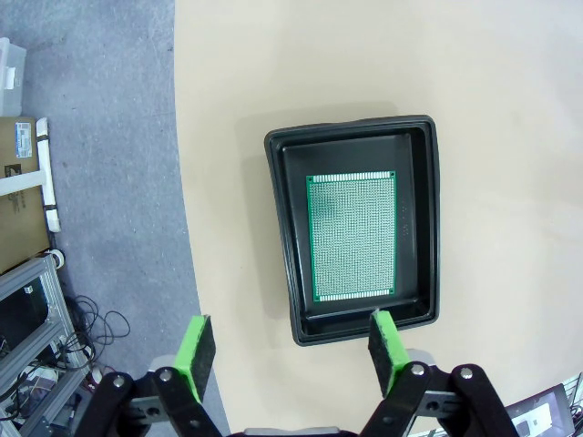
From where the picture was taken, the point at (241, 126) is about 268 millimeters away.
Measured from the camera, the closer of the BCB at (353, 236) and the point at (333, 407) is the BCB at (353, 236).
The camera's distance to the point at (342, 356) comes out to 327 millimeters.
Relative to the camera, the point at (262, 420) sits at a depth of 350 millimeters.
